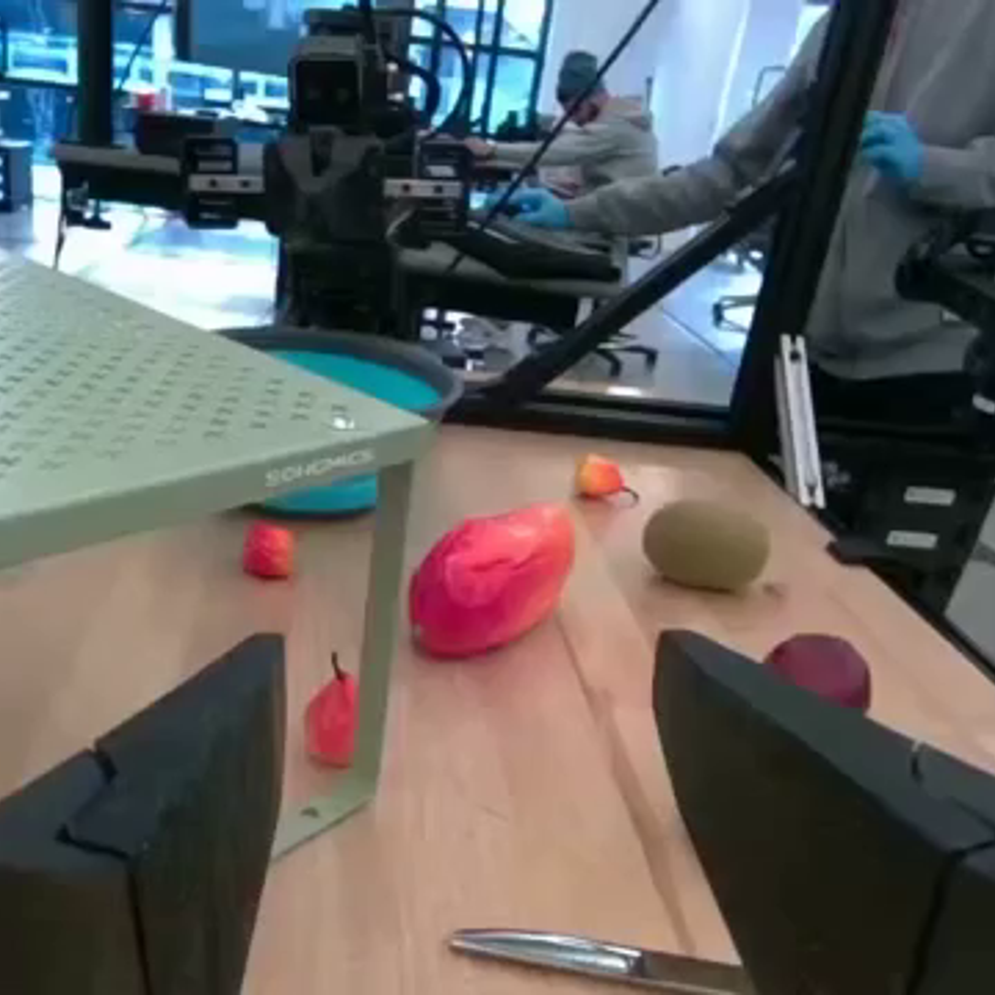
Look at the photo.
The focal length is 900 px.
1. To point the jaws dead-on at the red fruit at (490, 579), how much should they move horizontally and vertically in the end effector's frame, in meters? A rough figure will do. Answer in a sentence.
The alignment correction needed for the red fruit at (490, 579) in the gripper frame is 0.04 m to the right and 0.12 m down.
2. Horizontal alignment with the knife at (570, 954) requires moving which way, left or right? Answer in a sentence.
In the photo, the knife at (570, 954) is found to the right of the gripper.
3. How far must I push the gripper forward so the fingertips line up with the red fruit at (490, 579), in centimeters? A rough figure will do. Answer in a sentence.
The red fruit at (490, 579) lies ahead of the gripper tips, along the gripper axis, by 29 cm.
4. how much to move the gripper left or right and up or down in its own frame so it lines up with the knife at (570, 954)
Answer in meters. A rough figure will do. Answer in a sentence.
The in-plane displacement from the gripper axis to the knife at (570, 954) amounts to 0.05 m to the right and 0.17 m down.
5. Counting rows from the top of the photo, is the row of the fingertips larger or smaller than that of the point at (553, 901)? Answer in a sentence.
The row number is smaller for the fingertips.
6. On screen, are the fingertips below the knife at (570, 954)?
No.
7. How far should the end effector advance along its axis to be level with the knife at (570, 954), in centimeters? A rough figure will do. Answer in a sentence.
Ignoring sideways offset, the knife at (570, 954) is ahead of the fingertips along the gripper's axis by 12 cm.
